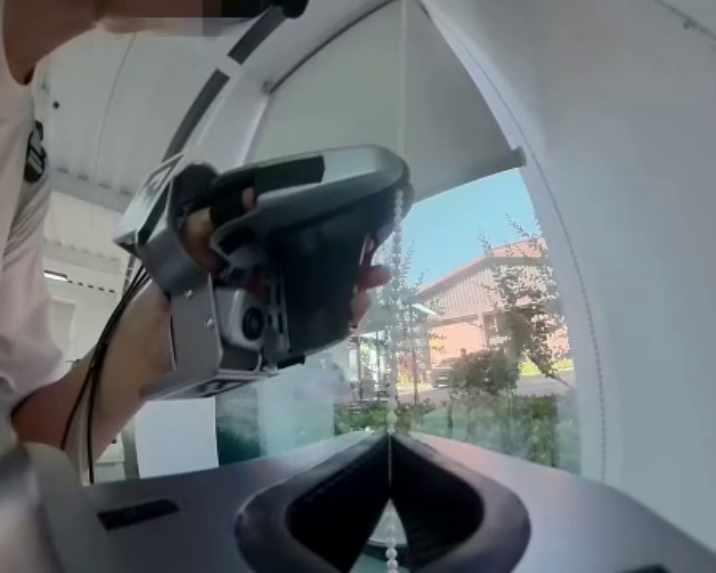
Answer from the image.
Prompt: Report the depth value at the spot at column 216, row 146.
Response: 74.9 cm.

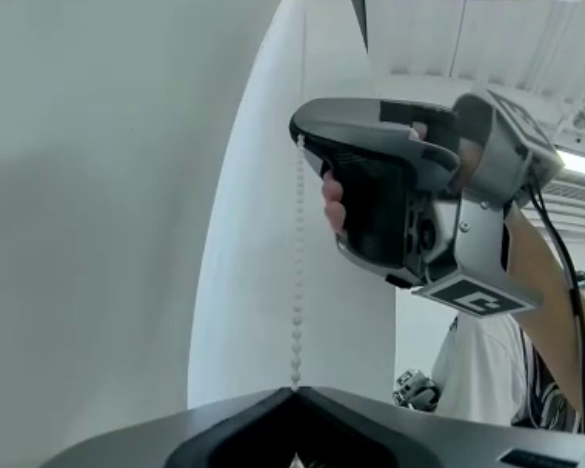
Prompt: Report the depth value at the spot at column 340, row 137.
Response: 14.2 cm.

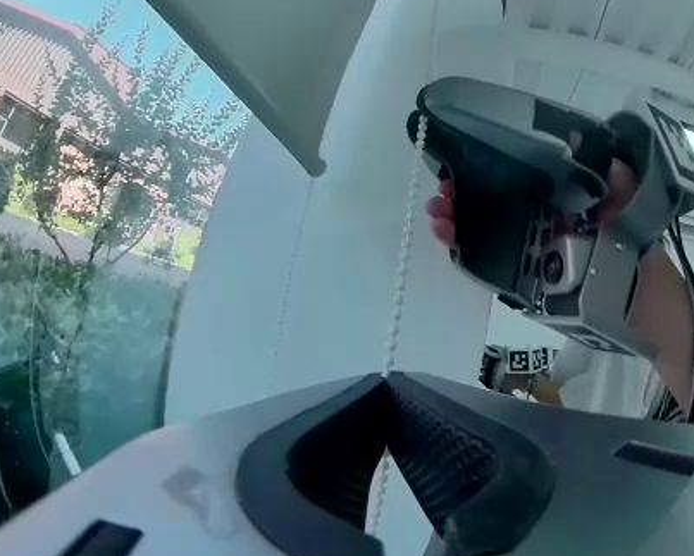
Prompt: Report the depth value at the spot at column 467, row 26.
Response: 28.4 cm.

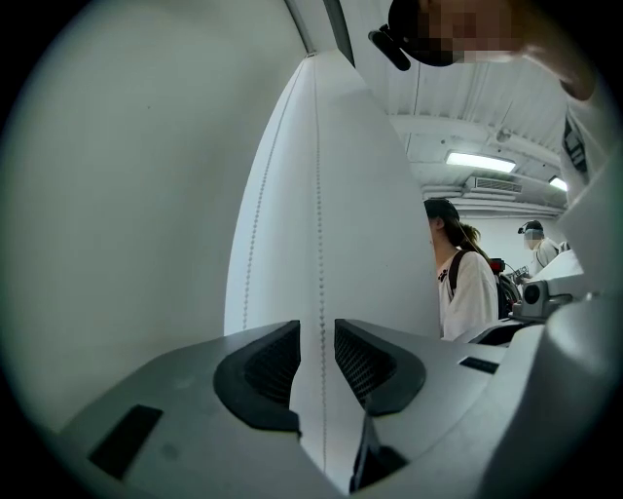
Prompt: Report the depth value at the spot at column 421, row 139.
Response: 128.9 cm.

